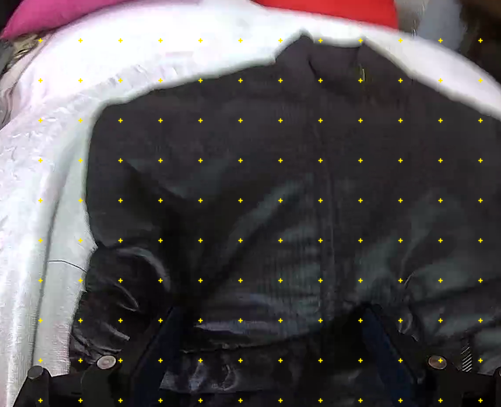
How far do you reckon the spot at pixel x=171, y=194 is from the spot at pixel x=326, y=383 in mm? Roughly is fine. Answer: 155
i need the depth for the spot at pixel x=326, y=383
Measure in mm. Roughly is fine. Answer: 123
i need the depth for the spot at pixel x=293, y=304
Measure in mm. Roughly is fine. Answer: 143
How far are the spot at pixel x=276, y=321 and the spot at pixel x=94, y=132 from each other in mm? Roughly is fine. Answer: 194
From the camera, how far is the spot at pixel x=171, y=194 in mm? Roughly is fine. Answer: 177
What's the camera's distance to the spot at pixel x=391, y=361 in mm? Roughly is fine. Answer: 73
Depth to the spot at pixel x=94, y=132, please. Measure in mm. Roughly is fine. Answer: 186
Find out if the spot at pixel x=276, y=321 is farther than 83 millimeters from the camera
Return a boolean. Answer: true
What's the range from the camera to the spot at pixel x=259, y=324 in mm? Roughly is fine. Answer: 139
